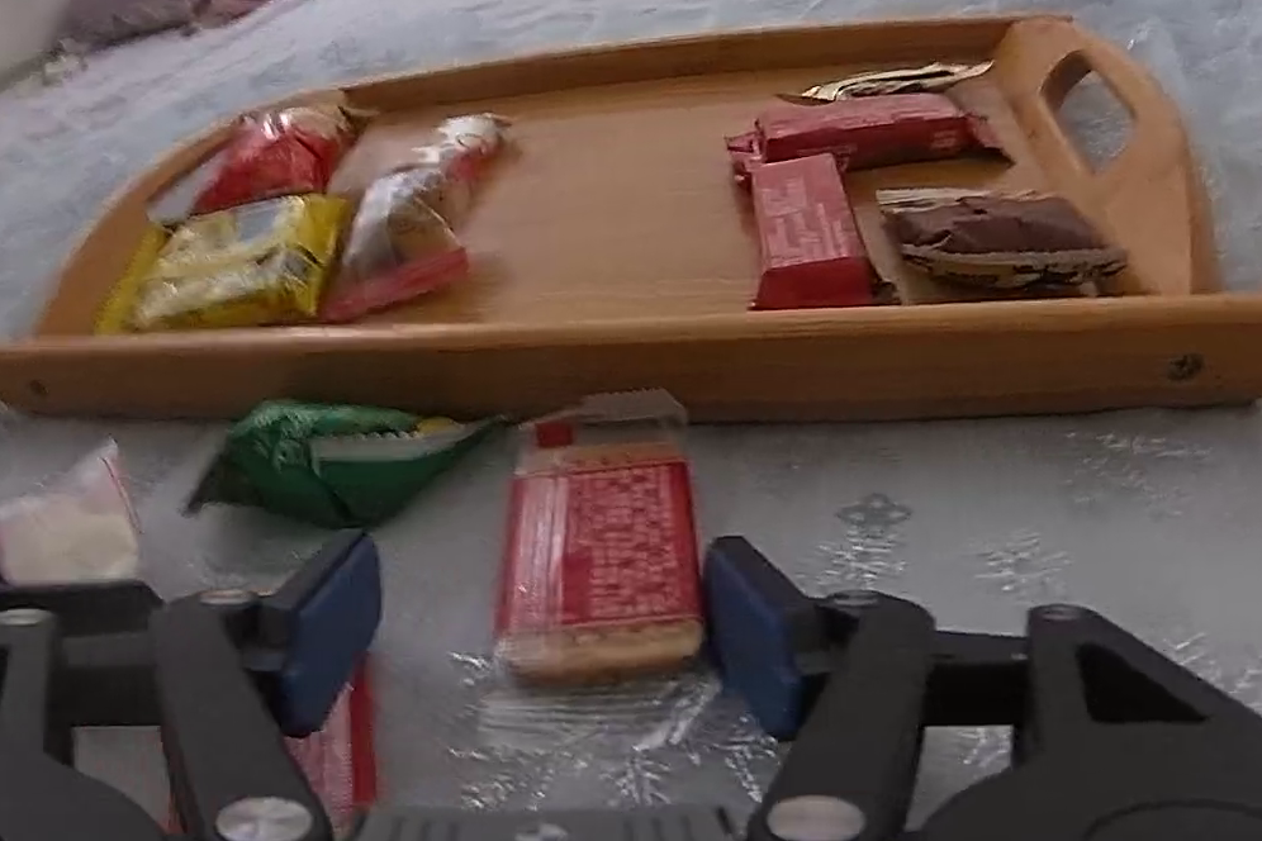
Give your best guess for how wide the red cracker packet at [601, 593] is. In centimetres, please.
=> 3.3 cm
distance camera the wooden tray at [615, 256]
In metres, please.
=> 0.278 m
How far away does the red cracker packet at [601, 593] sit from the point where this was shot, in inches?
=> 6.0 in
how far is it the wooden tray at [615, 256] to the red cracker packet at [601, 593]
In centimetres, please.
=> 14.2 cm
